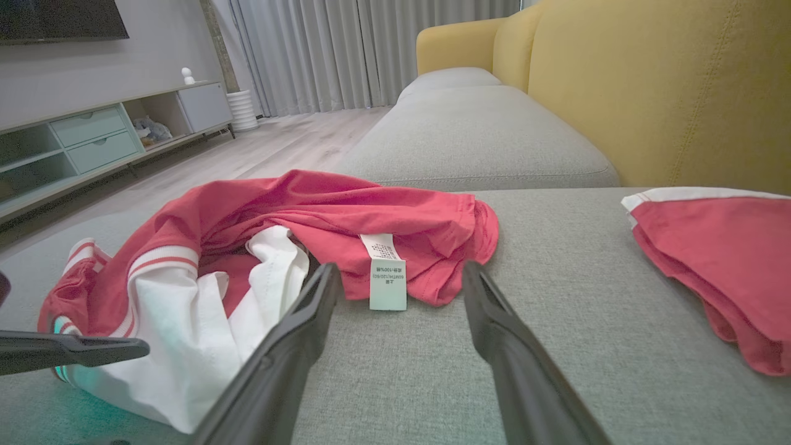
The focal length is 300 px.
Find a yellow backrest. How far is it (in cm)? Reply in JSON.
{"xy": [660, 73], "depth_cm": 44.8}
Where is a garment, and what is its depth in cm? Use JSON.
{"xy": [712, 232], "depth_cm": 19.7}
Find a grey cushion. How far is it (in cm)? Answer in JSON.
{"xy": [462, 138], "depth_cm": 61.9}
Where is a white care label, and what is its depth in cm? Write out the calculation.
Position in the image: (388, 266)
Edges: (380, 234), (390, 310)
Size in the image = sqrt((390 - 380)^2 + (310 - 234)^2) = 77 px
Real size: about 5.5 cm
Depth = focal length * real size / size in the image = 300 * 5.5 / 77 = 21.4 cm
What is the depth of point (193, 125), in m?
2.327
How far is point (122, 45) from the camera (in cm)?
209.1
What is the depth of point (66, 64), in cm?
175.5
